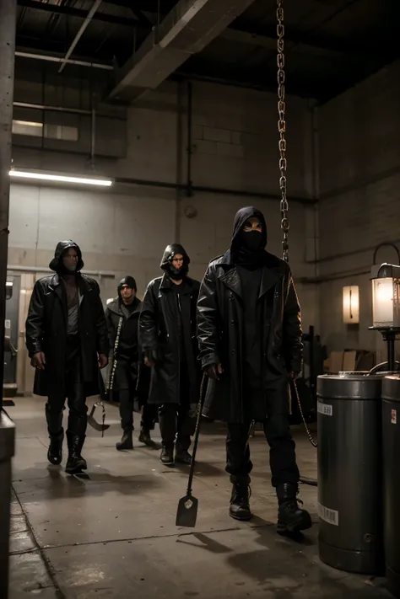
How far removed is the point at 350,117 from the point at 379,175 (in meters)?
1.63

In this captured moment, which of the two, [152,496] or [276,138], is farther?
[276,138]

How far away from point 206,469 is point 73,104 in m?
8.09

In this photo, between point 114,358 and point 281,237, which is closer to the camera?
point 114,358

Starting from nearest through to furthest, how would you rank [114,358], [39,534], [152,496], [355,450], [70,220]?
[355,450] < [39,534] < [152,496] < [114,358] < [70,220]

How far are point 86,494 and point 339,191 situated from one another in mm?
9261

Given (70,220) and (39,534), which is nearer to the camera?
(39,534)

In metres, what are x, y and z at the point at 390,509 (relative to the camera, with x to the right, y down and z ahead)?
(0.73, 0.81, 2.27)

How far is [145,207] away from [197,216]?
41.1 inches

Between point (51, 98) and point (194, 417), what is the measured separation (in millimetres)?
7685

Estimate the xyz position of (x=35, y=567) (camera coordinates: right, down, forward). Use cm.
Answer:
(-70, 114, 250)

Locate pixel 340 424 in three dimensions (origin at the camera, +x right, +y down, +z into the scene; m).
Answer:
(0.60, 0.53, 2.51)

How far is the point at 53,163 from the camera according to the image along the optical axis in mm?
10375

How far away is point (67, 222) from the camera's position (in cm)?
1046

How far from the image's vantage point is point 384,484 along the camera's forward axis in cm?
236

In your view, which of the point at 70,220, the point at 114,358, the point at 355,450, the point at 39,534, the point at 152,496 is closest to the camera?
the point at 355,450

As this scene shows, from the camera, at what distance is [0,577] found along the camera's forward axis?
4.89 ft

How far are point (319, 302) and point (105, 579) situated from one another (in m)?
10.3

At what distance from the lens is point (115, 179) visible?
10.7 meters

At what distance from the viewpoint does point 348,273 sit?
1122 cm

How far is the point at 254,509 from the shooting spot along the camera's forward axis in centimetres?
346

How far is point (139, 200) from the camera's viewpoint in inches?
434

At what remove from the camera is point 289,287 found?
3246 millimetres
